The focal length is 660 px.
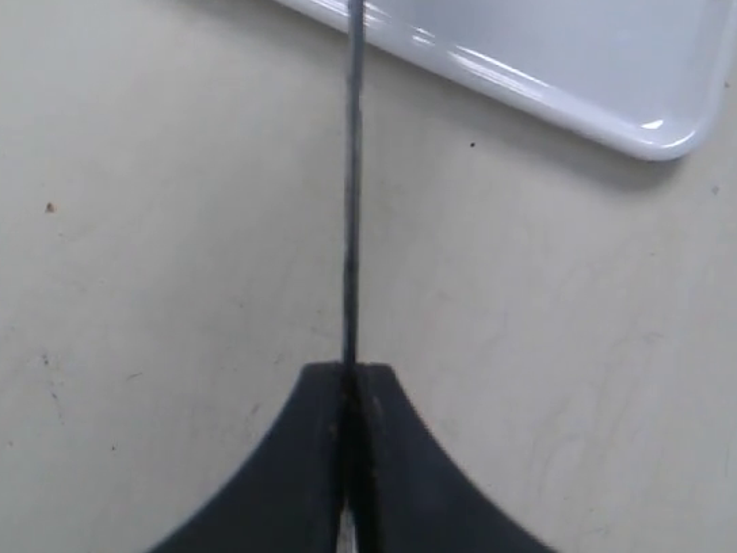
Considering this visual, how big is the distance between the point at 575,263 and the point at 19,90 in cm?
22.9

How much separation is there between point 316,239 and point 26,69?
125 millimetres

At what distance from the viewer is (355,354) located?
0.256 metres

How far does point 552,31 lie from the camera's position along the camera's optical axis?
289 mm

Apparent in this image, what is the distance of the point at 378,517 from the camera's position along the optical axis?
0.074 m

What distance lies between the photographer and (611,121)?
0.289 meters

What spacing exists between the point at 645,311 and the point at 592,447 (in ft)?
0.202

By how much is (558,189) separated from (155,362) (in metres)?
0.178

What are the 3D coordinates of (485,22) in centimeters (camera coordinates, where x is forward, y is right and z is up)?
(28.2, 5.0, 10.9)

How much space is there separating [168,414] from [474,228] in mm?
139

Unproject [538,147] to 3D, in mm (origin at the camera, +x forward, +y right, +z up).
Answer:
(285, 73, 55)

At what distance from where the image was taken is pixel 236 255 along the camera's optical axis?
25.3 cm

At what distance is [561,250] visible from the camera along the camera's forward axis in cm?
28.4

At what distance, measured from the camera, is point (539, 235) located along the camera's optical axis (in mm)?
282

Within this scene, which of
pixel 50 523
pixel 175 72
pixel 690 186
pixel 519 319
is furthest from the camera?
pixel 690 186

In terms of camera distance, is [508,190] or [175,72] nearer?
[175,72]

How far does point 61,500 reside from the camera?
233 millimetres

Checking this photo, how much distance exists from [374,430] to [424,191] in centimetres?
19.0

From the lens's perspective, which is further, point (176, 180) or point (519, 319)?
point (519, 319)

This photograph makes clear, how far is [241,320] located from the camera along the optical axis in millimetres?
252

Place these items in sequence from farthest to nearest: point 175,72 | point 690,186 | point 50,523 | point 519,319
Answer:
point 690,186 → point 519,319 → point 175,72 → point 50,523

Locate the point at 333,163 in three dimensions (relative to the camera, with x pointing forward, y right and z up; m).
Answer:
(0.265, -0.014, 0.045)
